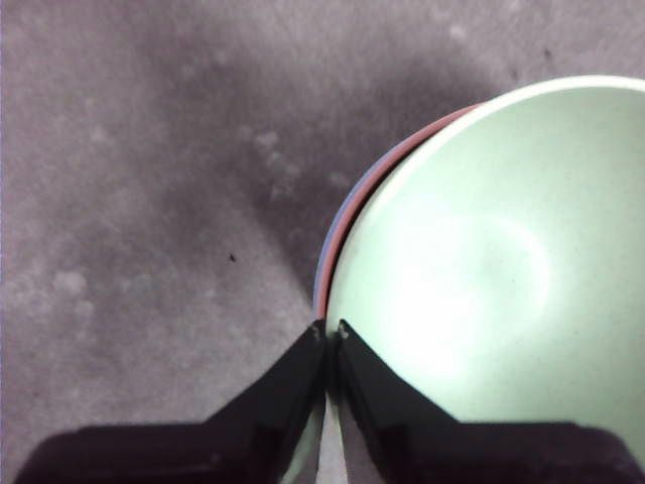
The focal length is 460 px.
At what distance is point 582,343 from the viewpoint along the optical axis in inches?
6.68

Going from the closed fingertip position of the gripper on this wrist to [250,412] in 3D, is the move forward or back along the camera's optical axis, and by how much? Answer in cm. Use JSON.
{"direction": "back", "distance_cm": 5.1}

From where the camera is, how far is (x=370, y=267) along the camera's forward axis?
0.497ft

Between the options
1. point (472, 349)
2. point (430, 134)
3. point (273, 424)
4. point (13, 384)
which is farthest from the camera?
point (13, 384)

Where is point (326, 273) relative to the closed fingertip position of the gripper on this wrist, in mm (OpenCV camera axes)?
(-1, -17, 13)

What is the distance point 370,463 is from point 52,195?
0.24 meters

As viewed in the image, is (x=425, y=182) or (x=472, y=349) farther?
(x=472, y=349)

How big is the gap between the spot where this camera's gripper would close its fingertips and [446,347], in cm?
6.0

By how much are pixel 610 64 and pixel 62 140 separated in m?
0.32

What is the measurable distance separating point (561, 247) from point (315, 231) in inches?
4.97

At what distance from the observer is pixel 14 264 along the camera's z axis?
0.790 ft

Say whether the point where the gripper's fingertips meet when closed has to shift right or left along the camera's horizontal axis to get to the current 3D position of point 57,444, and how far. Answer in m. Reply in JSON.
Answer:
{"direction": "left", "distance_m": 0.032}

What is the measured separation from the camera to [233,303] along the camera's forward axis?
0.804 ft

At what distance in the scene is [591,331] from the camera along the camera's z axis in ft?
0.56

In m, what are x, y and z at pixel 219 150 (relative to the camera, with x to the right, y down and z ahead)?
(-0.062, -0.051, 0.255)

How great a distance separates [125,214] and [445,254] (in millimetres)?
173

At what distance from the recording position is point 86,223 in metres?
0.24

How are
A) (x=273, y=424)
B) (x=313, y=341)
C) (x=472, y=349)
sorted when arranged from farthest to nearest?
(x=472, y=349) > (x=313, y=341) > (x=273, y=424)

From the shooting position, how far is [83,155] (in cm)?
25.0

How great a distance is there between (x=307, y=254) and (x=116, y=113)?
131 mm

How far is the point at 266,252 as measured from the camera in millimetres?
250

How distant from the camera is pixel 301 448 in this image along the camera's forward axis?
0.293ft

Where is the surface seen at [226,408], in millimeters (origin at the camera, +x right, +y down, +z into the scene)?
(-19, 30, 84)

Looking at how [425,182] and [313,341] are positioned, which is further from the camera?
[425,182]

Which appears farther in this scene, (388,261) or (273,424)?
(388,261)

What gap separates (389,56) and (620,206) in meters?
0.16

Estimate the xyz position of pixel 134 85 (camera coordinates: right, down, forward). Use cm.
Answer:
(-10.9, -8.8, 25.6)
